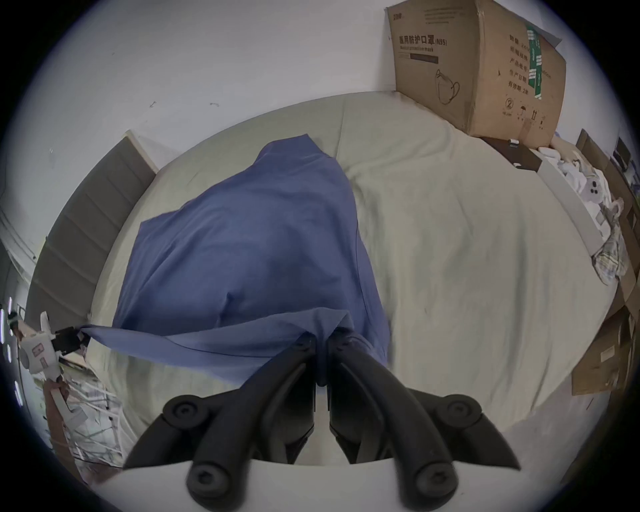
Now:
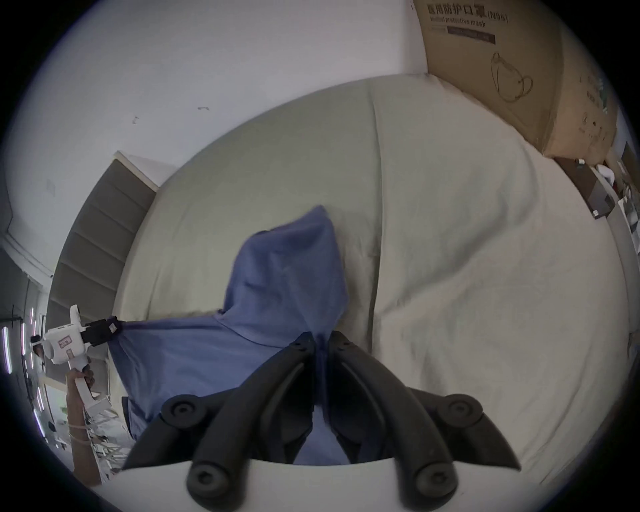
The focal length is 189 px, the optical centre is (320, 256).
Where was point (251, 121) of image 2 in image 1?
[250, 119]
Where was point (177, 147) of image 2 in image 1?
[183, 135]
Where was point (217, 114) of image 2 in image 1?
[222, 111]
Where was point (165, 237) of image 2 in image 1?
[170, 194]
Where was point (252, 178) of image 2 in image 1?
[252, 150]
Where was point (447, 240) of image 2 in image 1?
[373, 165]
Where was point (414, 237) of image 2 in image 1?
[352, 165]
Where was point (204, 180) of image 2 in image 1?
[209, 156]
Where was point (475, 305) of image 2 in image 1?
[391, 190]
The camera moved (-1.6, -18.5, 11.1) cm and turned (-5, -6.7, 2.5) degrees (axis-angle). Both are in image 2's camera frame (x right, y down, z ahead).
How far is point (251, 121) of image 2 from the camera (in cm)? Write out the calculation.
Match in image 1: (250, 119)
Lens distortion: too large to triangulate
Depth ≈ 60.0 cm
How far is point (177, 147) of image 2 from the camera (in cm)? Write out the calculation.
Match in image 1: (183, 135)
Lens distortion: too large to triangulate
Depth ≈ 66.3 cm
